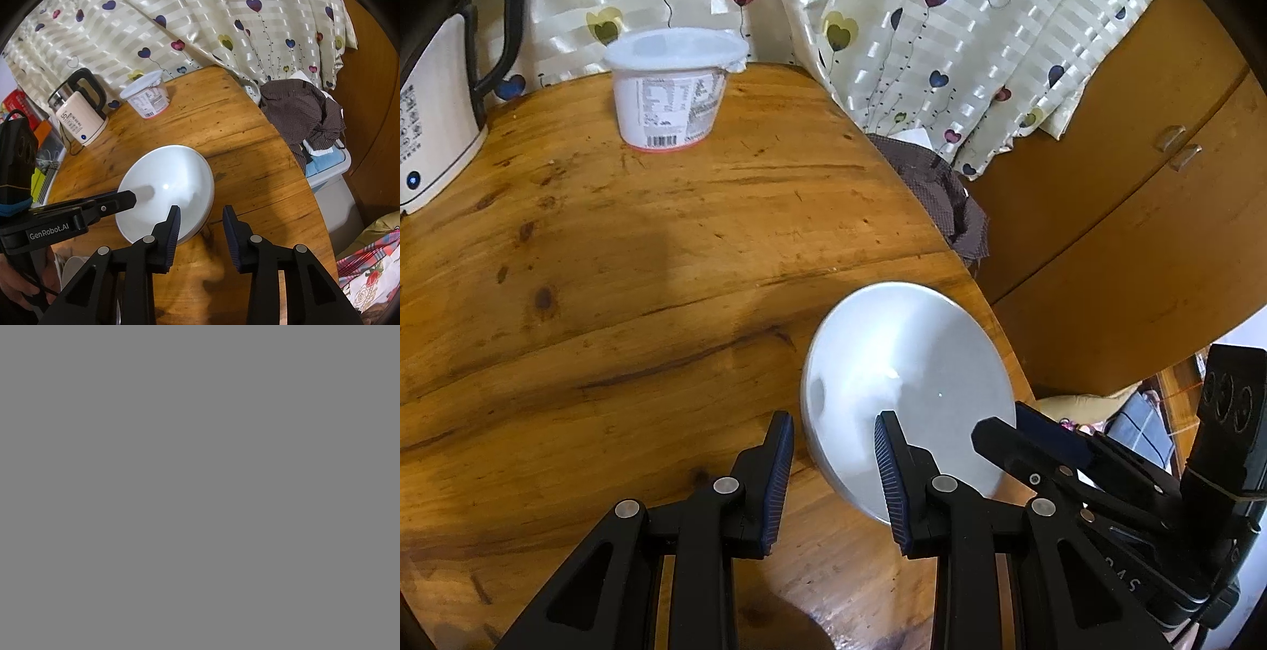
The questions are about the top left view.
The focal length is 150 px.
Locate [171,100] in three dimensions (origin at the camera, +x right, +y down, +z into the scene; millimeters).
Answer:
(-74, -186, 375)

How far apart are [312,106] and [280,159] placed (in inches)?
15.91

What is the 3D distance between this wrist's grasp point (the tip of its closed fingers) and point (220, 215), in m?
0.052

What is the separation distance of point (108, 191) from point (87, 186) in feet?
0.330

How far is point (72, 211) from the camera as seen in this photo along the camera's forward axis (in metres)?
0.071

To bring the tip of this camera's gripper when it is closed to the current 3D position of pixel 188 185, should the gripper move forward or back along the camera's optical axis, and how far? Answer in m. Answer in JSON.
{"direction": "forward", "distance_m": 0.042}

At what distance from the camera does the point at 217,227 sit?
6.52 inches

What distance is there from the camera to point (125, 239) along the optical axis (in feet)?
0.630

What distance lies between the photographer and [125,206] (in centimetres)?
13.6

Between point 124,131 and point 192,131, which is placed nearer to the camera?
point 192,131

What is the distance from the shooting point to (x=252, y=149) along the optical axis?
0.208 meters

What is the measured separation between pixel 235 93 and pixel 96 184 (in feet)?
1.207

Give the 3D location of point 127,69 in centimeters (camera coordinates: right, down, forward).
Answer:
(-27.6, -38.2, 44.4)

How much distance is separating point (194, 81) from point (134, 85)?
0.180 metres

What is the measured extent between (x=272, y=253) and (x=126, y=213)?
145mm

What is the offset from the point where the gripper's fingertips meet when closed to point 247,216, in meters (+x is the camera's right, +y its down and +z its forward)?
(0.053, 0.016, 0.032)

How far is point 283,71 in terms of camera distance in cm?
52.8

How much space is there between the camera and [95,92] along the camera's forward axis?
1.317 ft

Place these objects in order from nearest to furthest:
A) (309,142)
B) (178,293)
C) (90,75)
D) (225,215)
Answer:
(225,215), (178,293), (90,75), (309,142)

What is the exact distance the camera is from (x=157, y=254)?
0.070 meters

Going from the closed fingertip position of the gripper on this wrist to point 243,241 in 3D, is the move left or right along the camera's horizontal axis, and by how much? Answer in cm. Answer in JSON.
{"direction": "right", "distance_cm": 2.4}

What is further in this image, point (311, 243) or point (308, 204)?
point (308, 204)

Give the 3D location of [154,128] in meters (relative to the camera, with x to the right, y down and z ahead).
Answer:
(-0.100, -0.092, 0.321)

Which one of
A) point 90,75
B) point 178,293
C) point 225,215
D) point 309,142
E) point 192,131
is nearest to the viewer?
point 225,215

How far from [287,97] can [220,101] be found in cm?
35.4

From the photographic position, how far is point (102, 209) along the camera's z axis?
112 mm
